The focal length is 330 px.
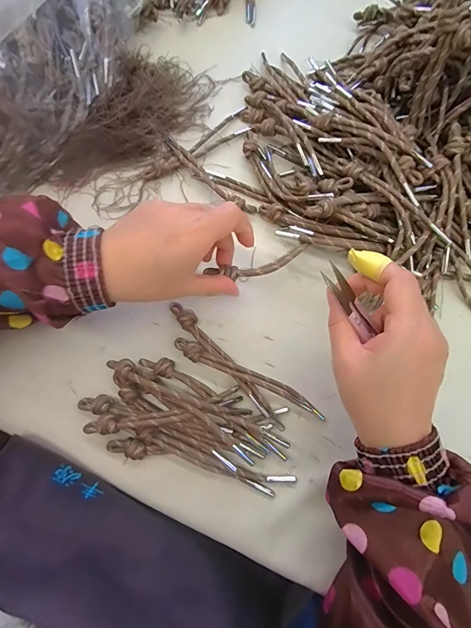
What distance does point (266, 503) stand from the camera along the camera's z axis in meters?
0.270

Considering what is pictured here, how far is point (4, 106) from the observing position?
285mm

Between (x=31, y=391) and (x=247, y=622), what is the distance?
10.07 inches

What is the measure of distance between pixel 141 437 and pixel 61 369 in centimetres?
10.0

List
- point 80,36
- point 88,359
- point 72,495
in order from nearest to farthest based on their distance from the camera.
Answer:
point 72,495, point 88,359, point 80,36

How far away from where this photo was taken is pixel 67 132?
34.5 centimetres

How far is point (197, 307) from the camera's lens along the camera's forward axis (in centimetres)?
31.0

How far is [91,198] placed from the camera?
1.141ft

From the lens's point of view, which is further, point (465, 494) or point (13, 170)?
point (13, 170)

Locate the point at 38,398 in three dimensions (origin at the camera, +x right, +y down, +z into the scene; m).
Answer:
(-0.171, 0.073, 0.289)

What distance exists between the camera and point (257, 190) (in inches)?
13.91

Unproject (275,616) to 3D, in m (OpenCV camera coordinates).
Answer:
(0.033, 0.251, 0.275)

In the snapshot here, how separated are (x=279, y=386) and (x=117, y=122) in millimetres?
309

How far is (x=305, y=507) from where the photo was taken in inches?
10.51

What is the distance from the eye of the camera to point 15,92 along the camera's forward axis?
302 millimetres

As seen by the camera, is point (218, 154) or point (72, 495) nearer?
point (72, 495)

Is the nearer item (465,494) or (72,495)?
(465,494)

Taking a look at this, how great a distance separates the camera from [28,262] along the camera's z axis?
215 millimetres

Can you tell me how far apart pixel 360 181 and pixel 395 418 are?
226mm

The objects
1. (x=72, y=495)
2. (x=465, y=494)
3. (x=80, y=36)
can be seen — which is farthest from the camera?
(x=80, y=36)

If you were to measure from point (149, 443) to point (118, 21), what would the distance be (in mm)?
451

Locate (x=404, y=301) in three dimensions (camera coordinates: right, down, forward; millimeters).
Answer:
(103, -7, 202)

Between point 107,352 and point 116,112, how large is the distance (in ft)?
0.812
